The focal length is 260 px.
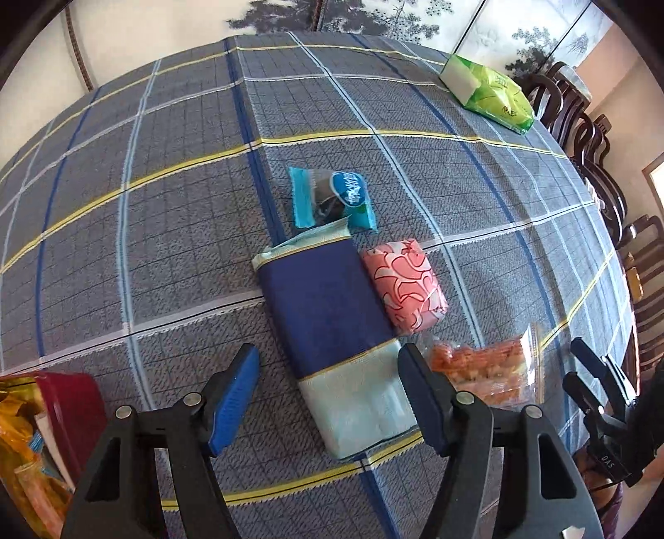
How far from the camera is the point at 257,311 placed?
132 mm

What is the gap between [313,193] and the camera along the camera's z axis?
0.137 metres

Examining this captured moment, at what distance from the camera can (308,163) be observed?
16.7 centimetres

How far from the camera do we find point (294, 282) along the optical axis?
0.401 ft

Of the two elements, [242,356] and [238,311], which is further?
[238,311]

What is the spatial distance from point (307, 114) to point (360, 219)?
0.402 ft

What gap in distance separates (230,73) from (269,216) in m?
0.208

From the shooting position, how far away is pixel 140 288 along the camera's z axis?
0.123 metres

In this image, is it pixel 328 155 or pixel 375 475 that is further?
pixel 328 155

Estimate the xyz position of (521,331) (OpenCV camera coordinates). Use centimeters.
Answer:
(15.3, 3.9, 16.0)

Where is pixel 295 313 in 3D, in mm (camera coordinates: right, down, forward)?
(-16, 15, 119)

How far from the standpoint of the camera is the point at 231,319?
129mm

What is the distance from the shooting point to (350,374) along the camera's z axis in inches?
4.49

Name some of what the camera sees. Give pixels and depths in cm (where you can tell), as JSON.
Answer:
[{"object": "green tissue pack", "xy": [490, 91], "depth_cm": 20.9}, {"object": "red toffee box", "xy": [62, 410]}, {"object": "pink patterned packet", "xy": [404, 284], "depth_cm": 12.5}, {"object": "blue wrapped snack", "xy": [332, 198], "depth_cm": 13.6}]

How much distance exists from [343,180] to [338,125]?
0.086 metres

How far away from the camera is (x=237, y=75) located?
0.633 ft

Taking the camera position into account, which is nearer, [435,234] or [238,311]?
[238,311]

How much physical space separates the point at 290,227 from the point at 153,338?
0.104 m
